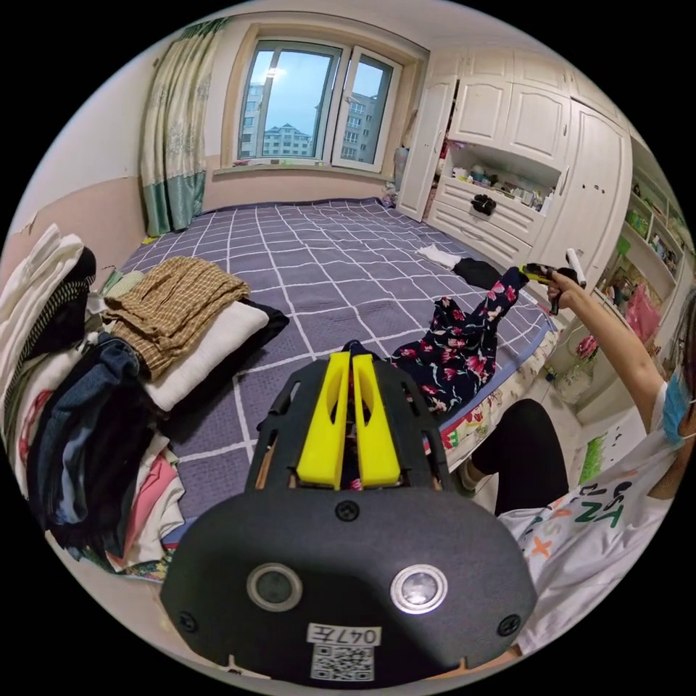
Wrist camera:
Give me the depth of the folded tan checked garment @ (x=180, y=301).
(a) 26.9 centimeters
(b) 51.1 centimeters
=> a
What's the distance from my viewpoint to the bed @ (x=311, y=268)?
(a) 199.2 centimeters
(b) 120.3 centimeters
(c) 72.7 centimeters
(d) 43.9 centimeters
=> c
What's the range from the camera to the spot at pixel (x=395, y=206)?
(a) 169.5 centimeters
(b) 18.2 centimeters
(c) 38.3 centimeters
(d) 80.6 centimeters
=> a
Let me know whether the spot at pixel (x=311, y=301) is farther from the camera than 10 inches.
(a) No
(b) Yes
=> b
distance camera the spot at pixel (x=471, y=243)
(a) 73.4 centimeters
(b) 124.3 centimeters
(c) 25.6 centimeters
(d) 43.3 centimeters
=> b
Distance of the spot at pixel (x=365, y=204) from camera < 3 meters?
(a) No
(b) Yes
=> b
